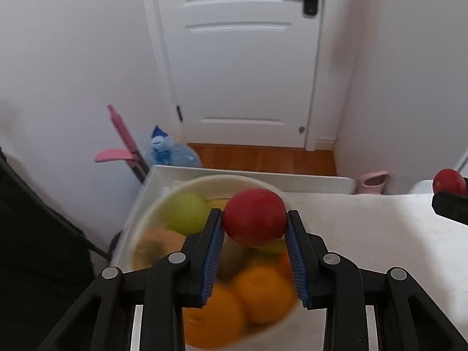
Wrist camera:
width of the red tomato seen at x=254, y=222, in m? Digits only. 0.031
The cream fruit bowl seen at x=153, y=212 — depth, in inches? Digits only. 9.4
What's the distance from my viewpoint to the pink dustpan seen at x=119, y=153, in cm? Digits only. 41.2
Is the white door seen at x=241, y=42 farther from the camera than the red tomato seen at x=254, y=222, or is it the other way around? white door
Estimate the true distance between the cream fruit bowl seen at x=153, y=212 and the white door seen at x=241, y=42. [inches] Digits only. 36.5
